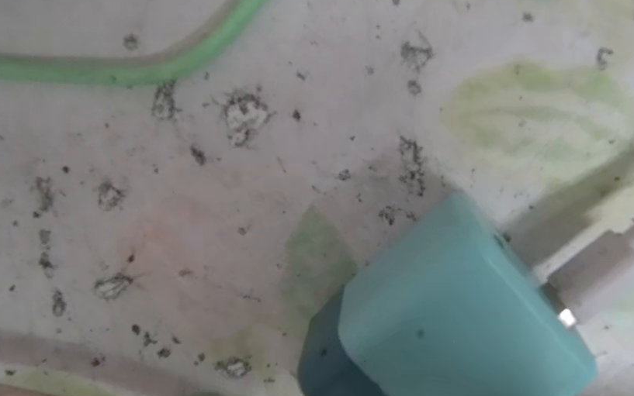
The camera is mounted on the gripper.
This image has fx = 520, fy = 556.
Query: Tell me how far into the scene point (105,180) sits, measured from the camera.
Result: 12.1 centimeters.
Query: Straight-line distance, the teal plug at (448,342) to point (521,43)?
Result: 5.7 centimeters.
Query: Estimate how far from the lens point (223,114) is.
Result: 11.3 centimeters.
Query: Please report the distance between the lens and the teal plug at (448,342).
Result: 9.2 centimeters.
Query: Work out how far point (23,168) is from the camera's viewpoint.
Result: 12.3 centimeters.
